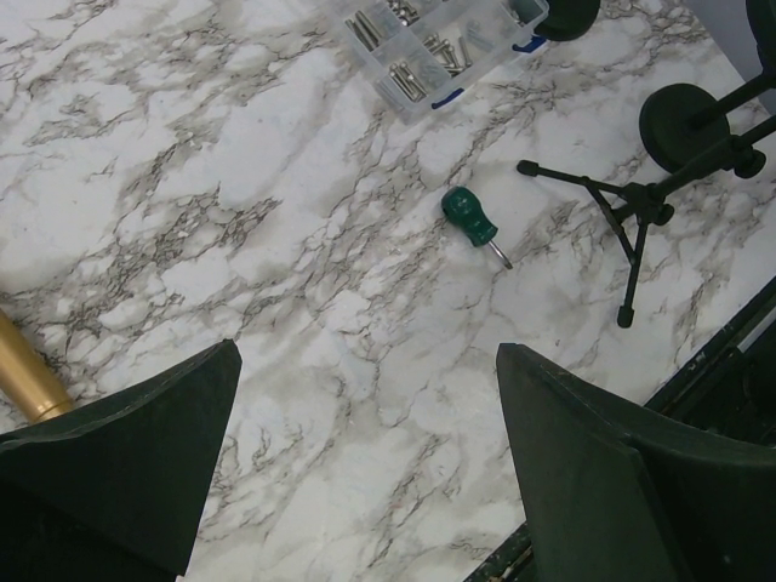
Does the gold microphone at pixel (28, 382) come after or before the image centre in a left-to-right scan?
Before
Which should a helper touch first if told to work through the objects from left to right in this photo, the screwdriver at pixel (462, 206) or the gold microphone at pixel (28, 382)?
The gold microphone
